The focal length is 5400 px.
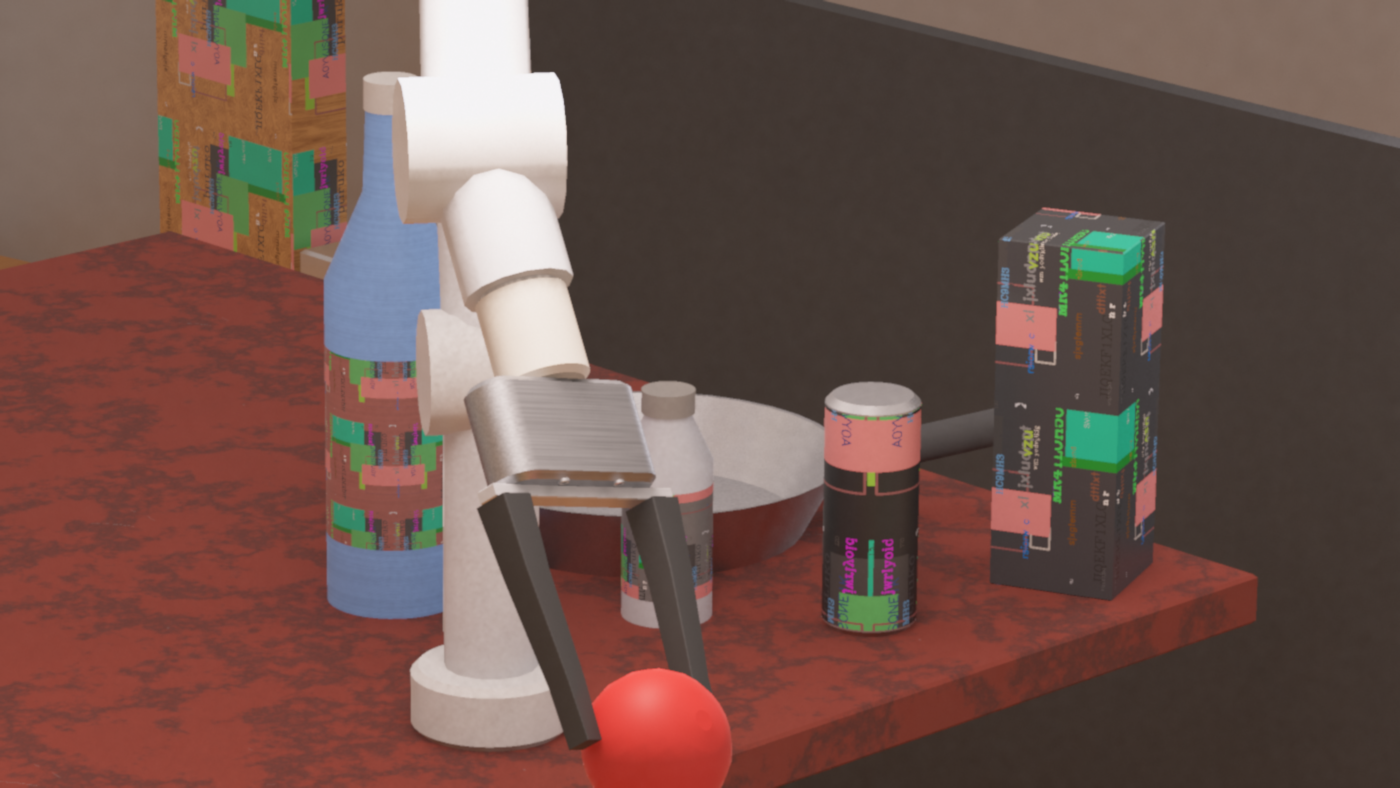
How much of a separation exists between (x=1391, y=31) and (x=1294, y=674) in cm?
235.2

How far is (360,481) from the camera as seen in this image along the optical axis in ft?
9.834

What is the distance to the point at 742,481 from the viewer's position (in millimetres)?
3246

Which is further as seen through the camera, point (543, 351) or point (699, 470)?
point (699, 470)

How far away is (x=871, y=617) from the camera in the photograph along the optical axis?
9.805 ft

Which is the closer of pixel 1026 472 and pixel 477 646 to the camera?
pixel 477 646

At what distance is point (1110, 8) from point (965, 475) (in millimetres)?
2344

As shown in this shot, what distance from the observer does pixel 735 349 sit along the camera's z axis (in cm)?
384.2

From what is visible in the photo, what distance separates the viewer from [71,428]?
3.348 m

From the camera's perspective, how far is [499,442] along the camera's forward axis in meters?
2.338

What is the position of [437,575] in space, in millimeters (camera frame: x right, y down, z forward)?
(-147, 101, 3020)

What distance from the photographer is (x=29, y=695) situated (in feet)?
9.498

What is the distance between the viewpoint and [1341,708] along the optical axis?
11.449 feet

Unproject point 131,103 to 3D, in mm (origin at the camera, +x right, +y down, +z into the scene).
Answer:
(-726, -371, 6901)

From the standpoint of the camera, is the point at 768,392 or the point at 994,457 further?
the point at 768,392

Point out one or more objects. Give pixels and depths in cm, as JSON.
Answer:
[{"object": "box", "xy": [1076, 402], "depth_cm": 303.2}, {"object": "can", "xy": [871, 509], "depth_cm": 297.0}]

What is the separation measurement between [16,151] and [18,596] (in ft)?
13.297

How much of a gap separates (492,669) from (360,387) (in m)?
0.230
